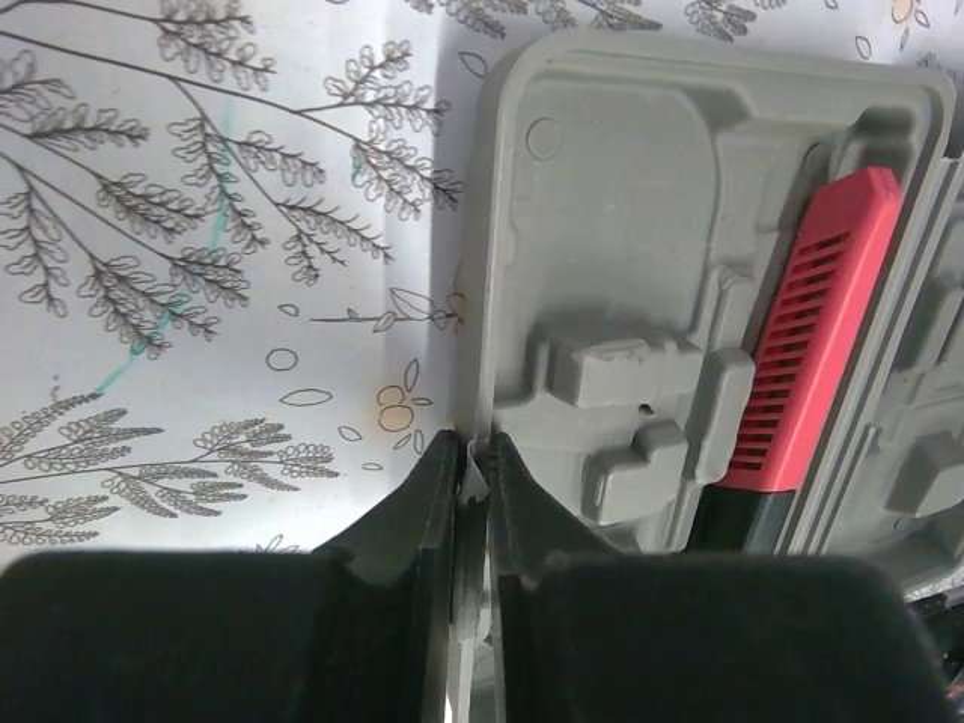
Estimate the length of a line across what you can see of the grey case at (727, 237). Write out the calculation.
True size ≈ 11.7 cm
Endpoints: (705, 484), (744, 50)
Size in pixels = √((744 - 705)² + (484 - 50)²) = 436 px
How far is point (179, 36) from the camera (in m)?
0.099
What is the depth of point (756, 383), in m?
0.173
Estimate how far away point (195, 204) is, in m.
0.110
